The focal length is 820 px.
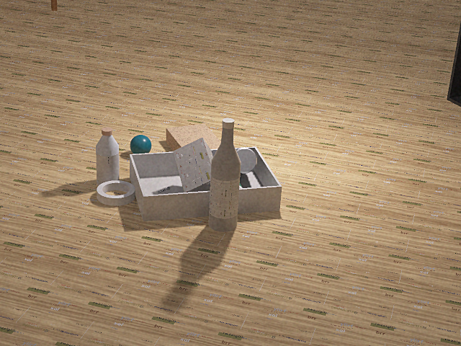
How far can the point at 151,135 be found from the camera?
2.676 m

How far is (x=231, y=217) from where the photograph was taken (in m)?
2.141

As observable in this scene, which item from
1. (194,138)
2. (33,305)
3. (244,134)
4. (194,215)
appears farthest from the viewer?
(244,134)

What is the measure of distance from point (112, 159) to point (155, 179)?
0.156 metres

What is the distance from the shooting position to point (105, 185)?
230.2 cm

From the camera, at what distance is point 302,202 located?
232.2 cm

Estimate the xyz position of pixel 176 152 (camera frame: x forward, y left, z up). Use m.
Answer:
(2.309, 0.151, 0.058)

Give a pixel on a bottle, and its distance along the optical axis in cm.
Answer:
(225,182), 208.8 cm

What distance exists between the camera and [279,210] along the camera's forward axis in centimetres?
227.1

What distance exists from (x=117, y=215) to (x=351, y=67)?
154.1cm

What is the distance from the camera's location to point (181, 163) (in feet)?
7.465

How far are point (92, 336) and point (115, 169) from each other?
2.254 feet

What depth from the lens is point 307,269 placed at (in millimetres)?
2014

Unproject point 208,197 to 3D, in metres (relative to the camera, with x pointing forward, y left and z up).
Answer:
(2.197, 0.059, -0.066)

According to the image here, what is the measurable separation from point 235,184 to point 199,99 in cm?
93.7

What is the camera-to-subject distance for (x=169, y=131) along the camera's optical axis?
2.592 meters

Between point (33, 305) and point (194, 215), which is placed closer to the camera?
point (33, 305)

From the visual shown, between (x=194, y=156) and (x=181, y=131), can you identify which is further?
(x=181, y=131)
